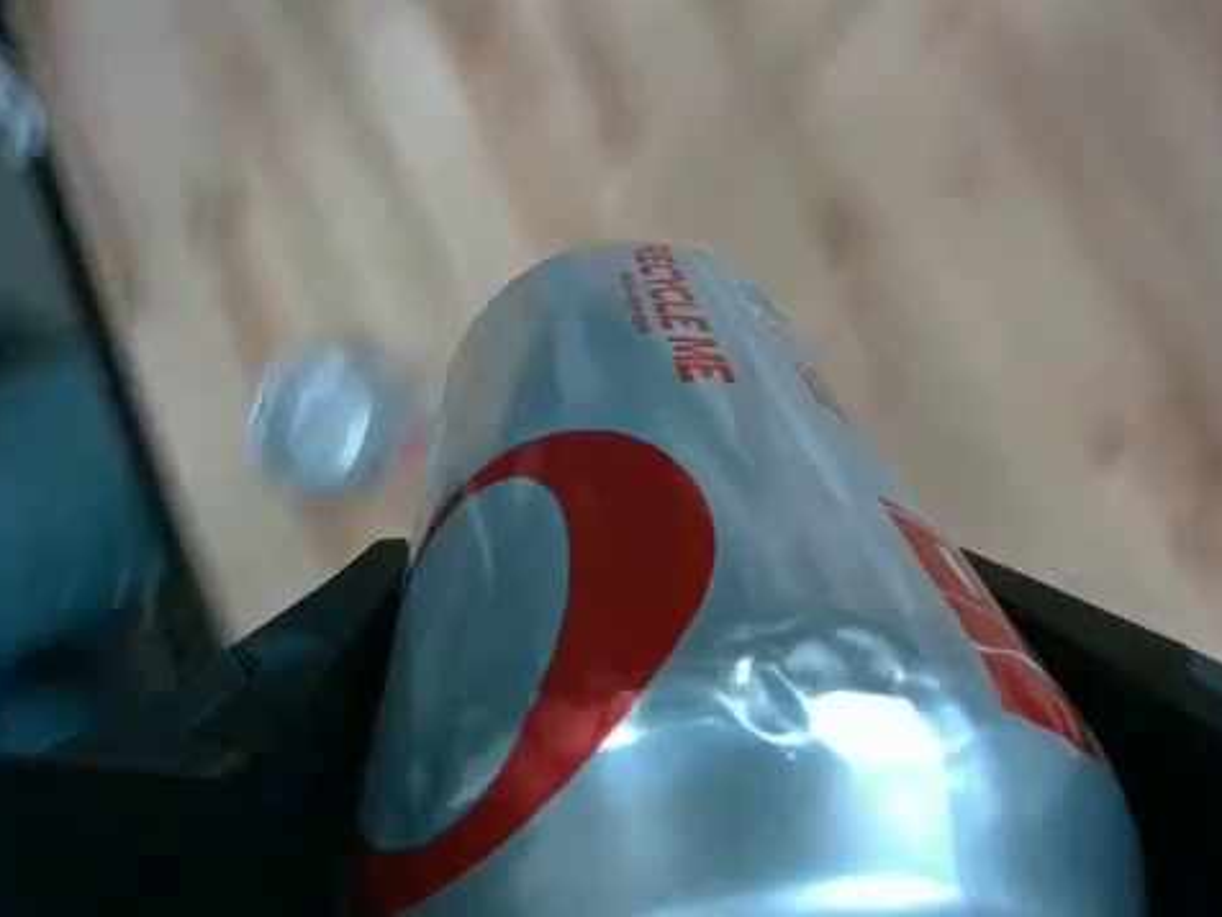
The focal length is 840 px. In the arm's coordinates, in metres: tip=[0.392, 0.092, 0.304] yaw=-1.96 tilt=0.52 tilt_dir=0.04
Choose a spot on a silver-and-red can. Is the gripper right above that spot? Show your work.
Silver-and-red can: at (684, 674)
Where the gripper would land: (707, 589)
Offset right in the picture ≈ 0.005 m (as if seen from straight overhead; perspective puts the point's pixel left of the landing spot)
Offset up in the picture ≈ -0.003 m
Picture right, in the arm's axes = (cos(yaw), sin(yaw)) = (cos(-1.96), sin(-1.96)) = (-0.379, -0.925)
Picture up, in the arm's axes = (-sin(yaw), cos(yaw)) = (0.925, -0.379)
Move = offset right × picture right + offset up × picture up = 0.005 × (-0.379, -0.925) + (-0.003) × (0.925, -0.379) = (-0.005, -0.003) m
New position = tip + move = (0.392, 0.092) + (-0.005, -0.003) = (0.387, 0.089) m
Distance to move = √((-0.005)² + (-0.003)²) = 0.006 m
Lined up (within 0.02 m)? 0.006 < 0.02, so yes
